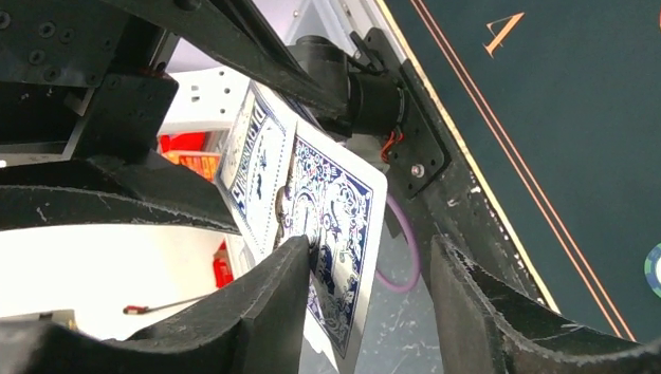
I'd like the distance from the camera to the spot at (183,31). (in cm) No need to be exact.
17 cm.
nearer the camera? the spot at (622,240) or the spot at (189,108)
The spot at (622,240).
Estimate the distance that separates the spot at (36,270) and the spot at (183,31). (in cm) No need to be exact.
259 cm.
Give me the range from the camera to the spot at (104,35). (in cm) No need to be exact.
17 cm.
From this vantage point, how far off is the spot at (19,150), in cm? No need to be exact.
18 cm.
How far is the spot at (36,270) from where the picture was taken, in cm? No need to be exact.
233 cm.
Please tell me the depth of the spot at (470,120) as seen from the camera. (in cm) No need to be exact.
41 cm.
